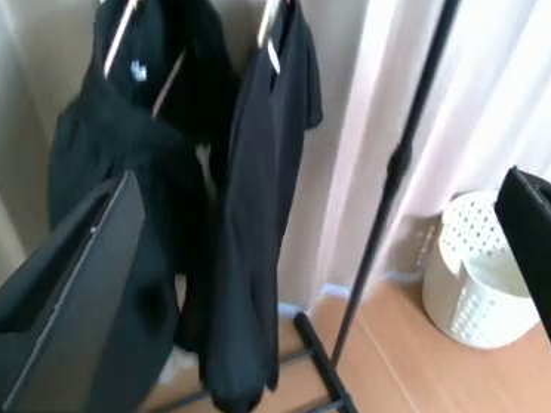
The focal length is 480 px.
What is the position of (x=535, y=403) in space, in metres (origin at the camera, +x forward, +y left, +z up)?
(1.324, -0.733, -0.556)

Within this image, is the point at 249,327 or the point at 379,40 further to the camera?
the point at 379,40

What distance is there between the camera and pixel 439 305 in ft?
4.610

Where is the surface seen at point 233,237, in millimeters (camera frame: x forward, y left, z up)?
(404, 35, -26)

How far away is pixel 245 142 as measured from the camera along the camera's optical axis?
401 mm

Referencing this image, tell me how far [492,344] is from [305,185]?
0.800 metres

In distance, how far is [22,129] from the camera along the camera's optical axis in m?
0.683

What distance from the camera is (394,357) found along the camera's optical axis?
1.399 meters

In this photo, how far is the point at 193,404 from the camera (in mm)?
1306

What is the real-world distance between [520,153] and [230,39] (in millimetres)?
971

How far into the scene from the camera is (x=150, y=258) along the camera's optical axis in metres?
0.450

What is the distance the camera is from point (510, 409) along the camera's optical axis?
130.6 cm

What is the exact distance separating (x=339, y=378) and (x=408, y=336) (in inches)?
10.64

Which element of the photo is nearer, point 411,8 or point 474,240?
point 411,8

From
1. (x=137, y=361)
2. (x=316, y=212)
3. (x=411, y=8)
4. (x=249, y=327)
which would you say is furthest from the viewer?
(x=316, y=212)

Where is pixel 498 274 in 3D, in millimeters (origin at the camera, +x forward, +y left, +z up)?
(1573, -742, -226)

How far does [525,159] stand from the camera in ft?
4.447

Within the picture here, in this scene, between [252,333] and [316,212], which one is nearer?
[252,333]

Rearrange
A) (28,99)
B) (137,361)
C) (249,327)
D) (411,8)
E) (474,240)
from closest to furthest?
(249,327) → (137,361) → (28,99) → (411,8) → (474,240)

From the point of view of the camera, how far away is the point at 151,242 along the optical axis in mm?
447

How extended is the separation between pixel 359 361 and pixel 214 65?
1.092m

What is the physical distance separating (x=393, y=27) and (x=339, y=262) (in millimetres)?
768

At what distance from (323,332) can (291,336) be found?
101mm
